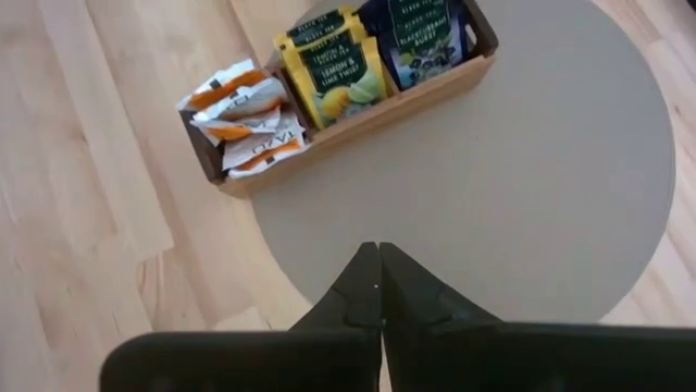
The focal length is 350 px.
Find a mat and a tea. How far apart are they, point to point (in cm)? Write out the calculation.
Mat: at (522, 186), depth ~ 30.9 cm
Tea: at (325, 66), depth ~ 26.8 cm
Difference in the image plane ~ 19.3 cm
Depth difference = 30.9 - 26.8 = 4.1 cm
Straight-line distance = sqrt(difference in the image plane**2 + depth difference**2) = sqrt(19.3**2 + 4.1**2) = 19.7 cm
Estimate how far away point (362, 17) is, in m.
0.273
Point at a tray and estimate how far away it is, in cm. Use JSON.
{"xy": [376, 119], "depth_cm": 28.7}
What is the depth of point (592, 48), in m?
0.324
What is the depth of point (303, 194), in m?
0.320
